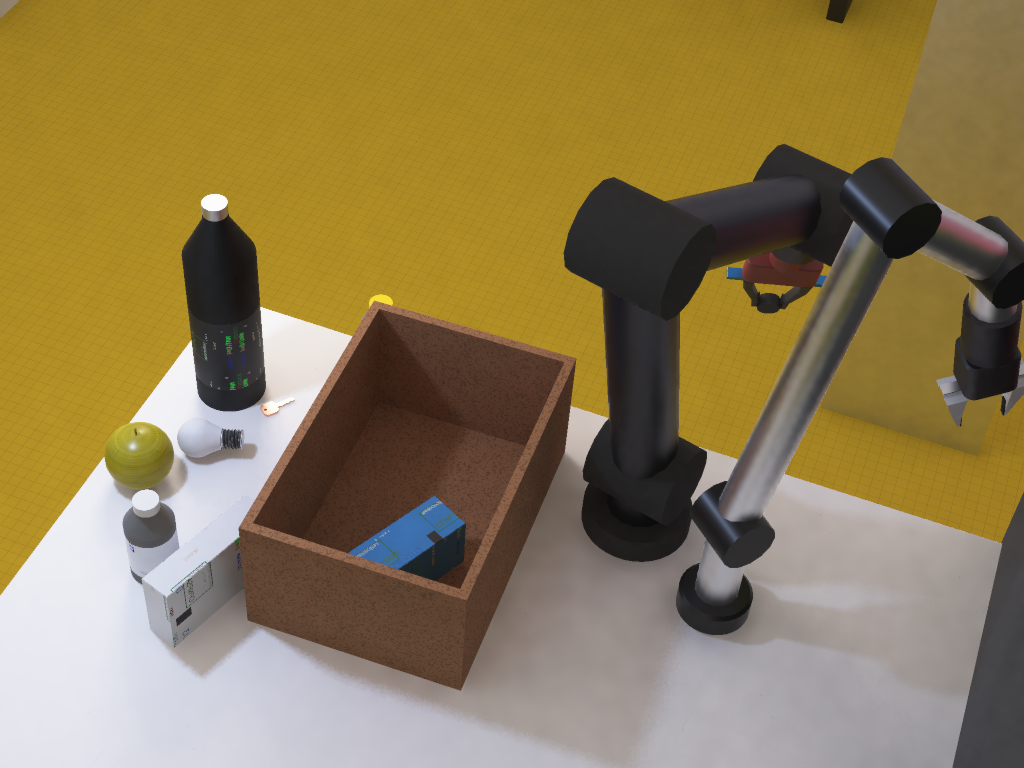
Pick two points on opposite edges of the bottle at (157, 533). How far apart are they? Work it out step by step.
True span ≈ 5.7 cm
Endpoints: (125, 539), (176, 530)
Span in pixels = √((176 - 125)² + (539 - 530)²) = 52 px
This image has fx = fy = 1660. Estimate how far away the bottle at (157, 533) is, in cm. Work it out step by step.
Distance from the camera = focal length · true span / span in pixels = 1660 · 5.7 / 52 = 182.0 cm
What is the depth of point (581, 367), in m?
3.437
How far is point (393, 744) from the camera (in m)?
1.797
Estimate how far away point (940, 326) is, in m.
3.136
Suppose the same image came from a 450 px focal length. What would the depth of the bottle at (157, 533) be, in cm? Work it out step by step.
Distance from the camera = focal length · true span / span in pixels = 450 · 5.7 / 52 = 49.3 cm
